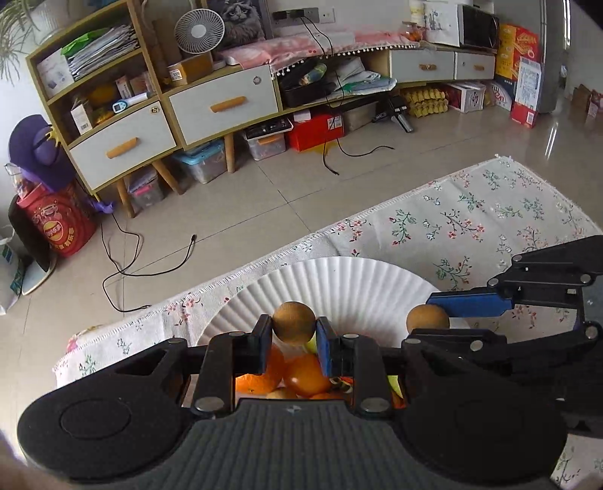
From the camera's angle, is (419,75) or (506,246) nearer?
(506,246)

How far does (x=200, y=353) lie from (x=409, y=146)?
1174 mm

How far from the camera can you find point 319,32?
0.83 meters

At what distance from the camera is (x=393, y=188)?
86.8 cm

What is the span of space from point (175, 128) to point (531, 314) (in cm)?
101.3

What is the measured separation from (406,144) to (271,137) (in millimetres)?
556

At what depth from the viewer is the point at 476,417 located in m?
0.05

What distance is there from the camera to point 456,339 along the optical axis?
11.9 cm

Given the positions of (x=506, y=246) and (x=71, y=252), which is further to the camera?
(x=71, y=252)

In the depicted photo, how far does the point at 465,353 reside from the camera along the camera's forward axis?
0.359 feet

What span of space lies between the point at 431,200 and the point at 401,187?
60.4 centimetres

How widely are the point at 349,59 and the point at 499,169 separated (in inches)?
35.60

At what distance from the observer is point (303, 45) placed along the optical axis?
0.81m

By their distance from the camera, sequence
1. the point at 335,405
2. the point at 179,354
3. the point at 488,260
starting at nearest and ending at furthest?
the point at 335,405, the point at 179,354, the point at 488,260

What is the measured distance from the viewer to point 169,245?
2.788 ft

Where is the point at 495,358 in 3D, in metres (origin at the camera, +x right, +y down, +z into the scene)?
(0.088, 0.044, 0.093)

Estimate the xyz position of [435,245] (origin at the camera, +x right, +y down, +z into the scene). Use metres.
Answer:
(0.151, -0.013, 0.272)

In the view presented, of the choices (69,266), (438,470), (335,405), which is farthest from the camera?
(69,266)

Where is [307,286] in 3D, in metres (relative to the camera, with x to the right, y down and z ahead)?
(0.012, 0.023, 0.223)

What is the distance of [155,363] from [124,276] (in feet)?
2.85

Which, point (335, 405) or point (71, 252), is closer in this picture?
point (335, 405)

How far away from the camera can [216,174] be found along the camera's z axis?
1.05 metres

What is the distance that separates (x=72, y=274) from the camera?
84.4 cm
